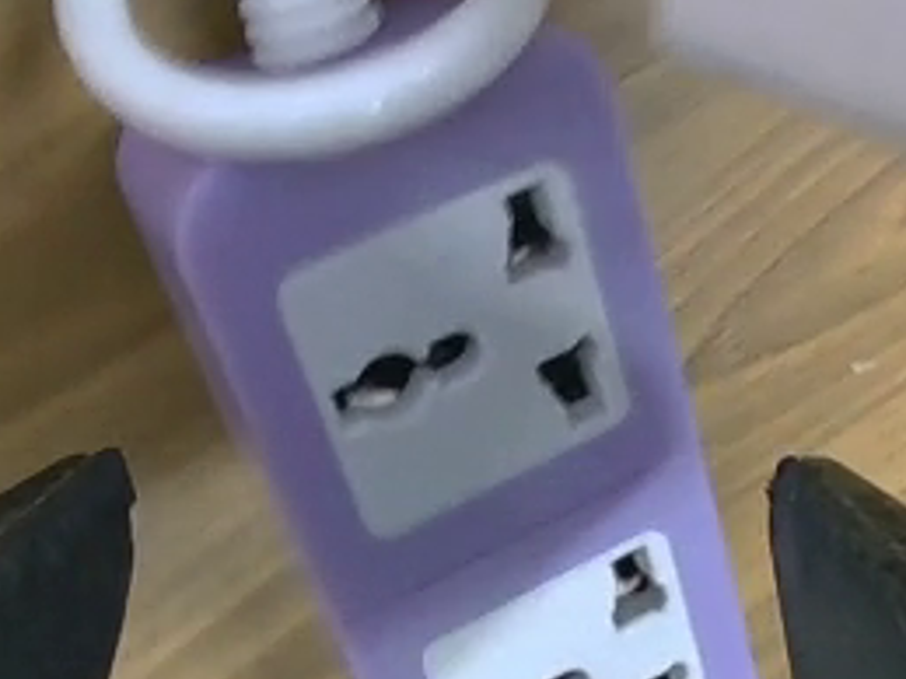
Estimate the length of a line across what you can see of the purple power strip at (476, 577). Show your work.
True size: about 4.8 cm
Edges: (341, 638), (705, 474)
Size in pixels = sqrt((705 - 341)^2 + (638 - 474)^2) = 399 px
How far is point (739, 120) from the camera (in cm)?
19.0
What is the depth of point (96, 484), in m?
0.14
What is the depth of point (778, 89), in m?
0.11
